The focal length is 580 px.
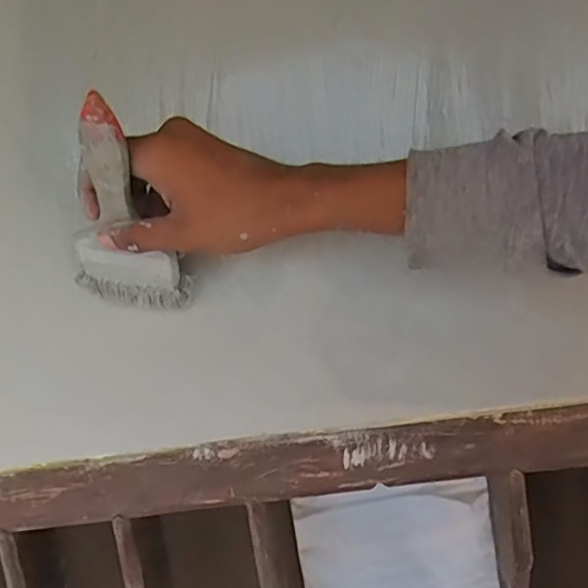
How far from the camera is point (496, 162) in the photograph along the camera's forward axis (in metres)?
0.318

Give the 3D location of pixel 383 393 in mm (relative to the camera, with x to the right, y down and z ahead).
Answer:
(71, 79, 467)

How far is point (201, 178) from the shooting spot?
34.0 centimetres

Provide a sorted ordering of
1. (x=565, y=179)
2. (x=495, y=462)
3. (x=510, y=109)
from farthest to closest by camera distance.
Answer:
(x=495, y=462)
(x=510, y=109)
(x=565, y=179)

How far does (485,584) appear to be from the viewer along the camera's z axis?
61.5 centimetres

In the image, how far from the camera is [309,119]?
1.461 feet

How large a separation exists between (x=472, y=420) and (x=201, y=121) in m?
0.316

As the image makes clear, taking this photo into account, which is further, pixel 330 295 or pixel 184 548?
pixel 184 548

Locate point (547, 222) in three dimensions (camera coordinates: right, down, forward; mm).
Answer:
(138, -39, 317)

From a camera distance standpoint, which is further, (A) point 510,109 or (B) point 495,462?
(B) point 495,462

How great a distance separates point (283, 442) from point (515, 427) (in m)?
0.185

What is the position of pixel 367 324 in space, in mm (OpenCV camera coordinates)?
(59, 24, 468)

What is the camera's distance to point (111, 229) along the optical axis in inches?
14.55

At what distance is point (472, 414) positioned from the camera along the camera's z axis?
0.466 meters

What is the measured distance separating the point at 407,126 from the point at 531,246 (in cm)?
16.5

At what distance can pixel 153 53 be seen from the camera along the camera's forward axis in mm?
456

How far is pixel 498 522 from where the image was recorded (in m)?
0.518

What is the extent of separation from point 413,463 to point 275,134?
0.281 meters

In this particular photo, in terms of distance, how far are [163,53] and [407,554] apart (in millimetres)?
540

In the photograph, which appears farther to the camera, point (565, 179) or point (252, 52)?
point (252, 52)

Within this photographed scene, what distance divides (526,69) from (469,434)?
281 millimetres

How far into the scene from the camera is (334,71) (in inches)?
17.67

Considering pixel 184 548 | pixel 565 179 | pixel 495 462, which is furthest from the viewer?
pixel 184 548
